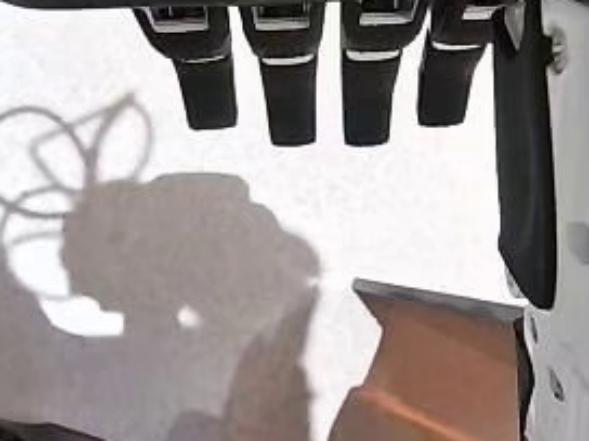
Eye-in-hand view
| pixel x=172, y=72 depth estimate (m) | 0.512 |
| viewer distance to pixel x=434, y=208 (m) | 0.555 |
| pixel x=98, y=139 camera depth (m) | 0.489 |
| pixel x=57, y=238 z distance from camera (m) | 0.470 |
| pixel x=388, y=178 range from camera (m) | 0.548 |
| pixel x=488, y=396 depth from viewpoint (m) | 0.535 |
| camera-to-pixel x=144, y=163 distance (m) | 0.495 |
